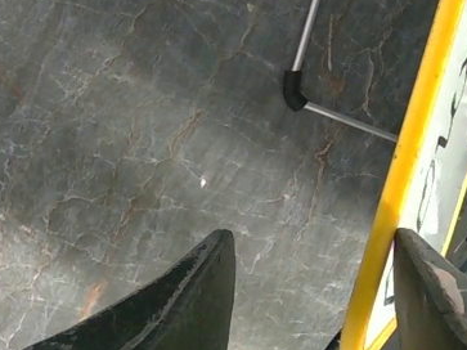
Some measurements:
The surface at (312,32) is 0 centimeters above the table.
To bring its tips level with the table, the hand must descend 19 centimeters.
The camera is 31 centimeters above the table.
